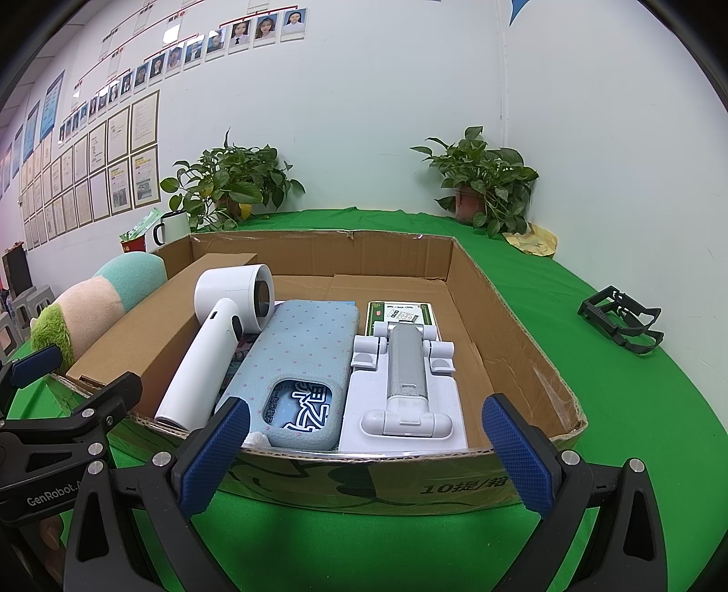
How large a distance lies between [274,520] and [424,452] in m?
0.110

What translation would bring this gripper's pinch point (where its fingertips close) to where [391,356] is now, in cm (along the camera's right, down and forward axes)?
(1.7, -1.0, 5.0)

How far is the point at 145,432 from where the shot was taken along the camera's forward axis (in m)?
0.108

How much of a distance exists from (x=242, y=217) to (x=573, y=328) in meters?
1.055

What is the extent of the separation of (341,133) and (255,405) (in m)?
1.197

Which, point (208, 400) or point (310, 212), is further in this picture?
point (310, 212)

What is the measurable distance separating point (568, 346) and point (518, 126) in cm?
98.8

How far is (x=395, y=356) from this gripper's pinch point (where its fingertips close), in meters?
0.052

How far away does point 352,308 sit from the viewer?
261 millimetres

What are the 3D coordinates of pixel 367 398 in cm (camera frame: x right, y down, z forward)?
(0.3, 4.8, 16.0)

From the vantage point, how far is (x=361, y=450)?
0.425ft

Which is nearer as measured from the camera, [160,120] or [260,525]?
[260,525]

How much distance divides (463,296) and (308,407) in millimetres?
252

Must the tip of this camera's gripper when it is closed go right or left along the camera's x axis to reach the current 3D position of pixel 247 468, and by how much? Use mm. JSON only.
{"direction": "left", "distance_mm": 57}

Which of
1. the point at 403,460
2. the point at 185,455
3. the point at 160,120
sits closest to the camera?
the point at 185,455

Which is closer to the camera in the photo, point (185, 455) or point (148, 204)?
point (185, 455)

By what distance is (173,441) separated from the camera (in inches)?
4.15

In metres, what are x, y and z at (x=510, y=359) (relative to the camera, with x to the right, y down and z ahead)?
(0.120, 0.035, 0.205)

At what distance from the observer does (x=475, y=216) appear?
0.849m

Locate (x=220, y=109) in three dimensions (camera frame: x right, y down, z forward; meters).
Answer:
(-0.685, -0.990, 0.946)

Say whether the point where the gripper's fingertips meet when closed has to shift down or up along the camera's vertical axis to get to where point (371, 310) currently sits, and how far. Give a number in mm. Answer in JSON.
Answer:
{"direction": "up", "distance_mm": 42}

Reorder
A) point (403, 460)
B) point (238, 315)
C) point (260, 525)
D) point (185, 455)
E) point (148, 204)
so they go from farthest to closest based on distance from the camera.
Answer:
point (148, 204) → point (238, 315) → point (260, 525) → point (403, 460) → point (185, 455)

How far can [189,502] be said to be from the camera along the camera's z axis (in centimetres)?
5.2

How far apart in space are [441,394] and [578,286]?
23.00 inches

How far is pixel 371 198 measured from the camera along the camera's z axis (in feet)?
3.768

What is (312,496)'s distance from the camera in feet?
0.410

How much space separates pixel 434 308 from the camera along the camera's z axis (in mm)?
354
